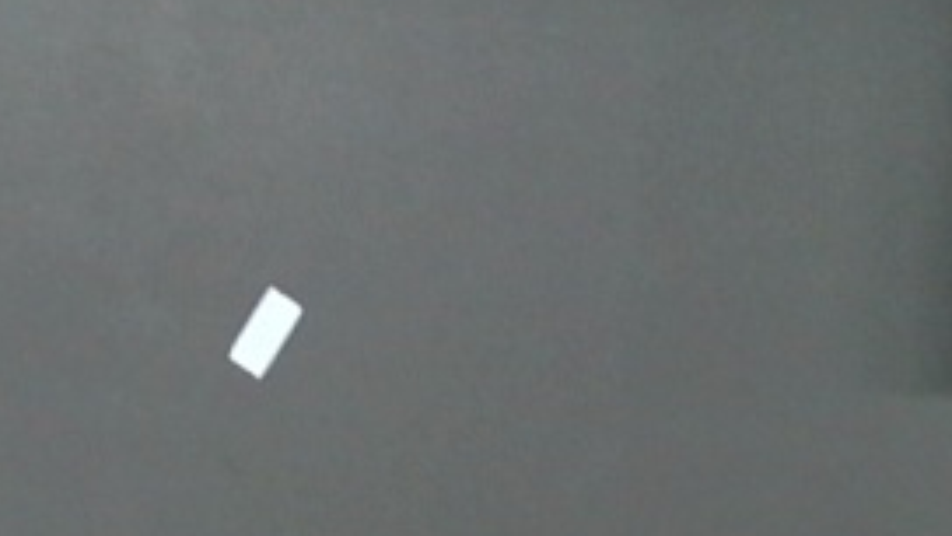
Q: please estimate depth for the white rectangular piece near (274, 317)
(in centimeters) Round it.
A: 61
